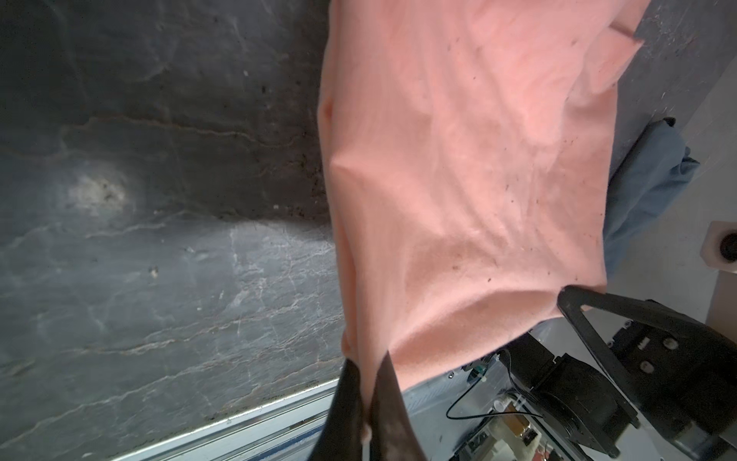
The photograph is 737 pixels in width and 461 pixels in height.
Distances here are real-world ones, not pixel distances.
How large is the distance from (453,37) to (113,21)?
10.9 cm

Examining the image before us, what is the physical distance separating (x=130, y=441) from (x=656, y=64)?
51.4 centimetres

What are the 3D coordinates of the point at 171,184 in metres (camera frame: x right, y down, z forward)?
(-0.070, -0.012, 0.092)

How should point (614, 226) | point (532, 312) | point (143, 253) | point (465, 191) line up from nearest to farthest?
point (143, 253), point (465, 191), point (532, 312), point (614, 226)

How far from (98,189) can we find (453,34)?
0.136 meters

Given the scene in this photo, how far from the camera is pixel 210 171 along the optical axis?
96 millimetres

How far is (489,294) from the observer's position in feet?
0.513

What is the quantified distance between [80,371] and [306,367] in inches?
4.54

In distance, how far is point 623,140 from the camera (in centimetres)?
31.9

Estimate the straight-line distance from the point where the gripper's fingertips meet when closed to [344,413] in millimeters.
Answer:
30

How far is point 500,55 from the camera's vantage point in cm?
12.0

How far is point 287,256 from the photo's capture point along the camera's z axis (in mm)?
132

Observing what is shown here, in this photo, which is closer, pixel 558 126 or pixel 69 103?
pixel 69 103

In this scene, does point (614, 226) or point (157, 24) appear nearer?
point (157, 24)

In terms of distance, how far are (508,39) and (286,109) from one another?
0.105 metres

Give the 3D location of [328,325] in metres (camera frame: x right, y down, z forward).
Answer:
(-0.027, 0.067, 0.175)

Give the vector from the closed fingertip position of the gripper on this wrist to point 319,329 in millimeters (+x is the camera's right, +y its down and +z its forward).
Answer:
(-32, 18, 78)

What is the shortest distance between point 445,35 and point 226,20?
0.078m

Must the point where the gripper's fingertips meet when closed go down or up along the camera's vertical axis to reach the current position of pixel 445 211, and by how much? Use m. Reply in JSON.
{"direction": "up", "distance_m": 0.055}

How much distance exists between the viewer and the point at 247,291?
0.129 meters

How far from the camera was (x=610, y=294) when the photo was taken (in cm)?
19.3

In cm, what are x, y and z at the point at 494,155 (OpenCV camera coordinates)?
(6.8, -3.3, 13.9)

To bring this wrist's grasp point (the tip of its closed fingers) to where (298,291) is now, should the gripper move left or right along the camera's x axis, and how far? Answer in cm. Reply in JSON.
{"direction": "left", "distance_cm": 3.9}

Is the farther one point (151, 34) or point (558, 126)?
point (558, 126)

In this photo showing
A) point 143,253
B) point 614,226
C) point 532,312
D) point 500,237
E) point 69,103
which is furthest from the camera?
point 614,226

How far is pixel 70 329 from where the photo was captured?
96 millimetres

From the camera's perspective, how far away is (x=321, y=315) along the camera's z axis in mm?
167
